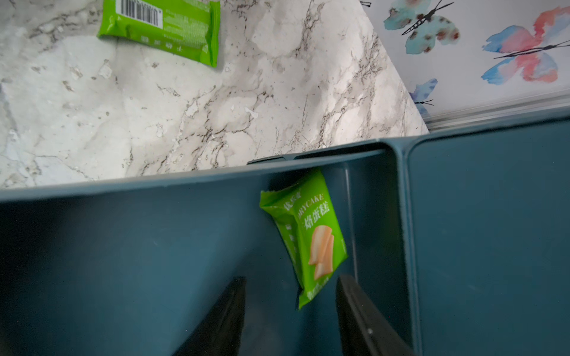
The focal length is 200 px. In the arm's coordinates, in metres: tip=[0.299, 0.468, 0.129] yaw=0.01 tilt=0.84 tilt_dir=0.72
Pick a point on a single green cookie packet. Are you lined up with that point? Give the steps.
Single green cookie packet: at (311, 237)
Going straight down, the gripper lands at: (255, 270)
Gap right in the image: about 0.028 m
Gap up in the image: about 0.017 m
Image right, in the arm's axes = (cos(yaw), sin(yaw)) = (cos(0.01), sin(0.01)) = (1.000, 0.010)
Image up, in the arm's axes = (-sin(yaw), cos(yaw)) = (-0.010, 1.000)
Move = gap right * image right + gap up * image up = 0.028 * (1.000, 0.010) + 0.017 * (-0.010, 1.000) = (0.028, 0.017) m
New position = tip + move = (0.299, 0.468) + (0.028, 0.017) = (0.327, 0.485) m
Length of the move = sqrt(0.028^2 + 0.017^2) = 0.033 m
Lined up (within 0.02 m)? 0.033 >= 0.02, so no
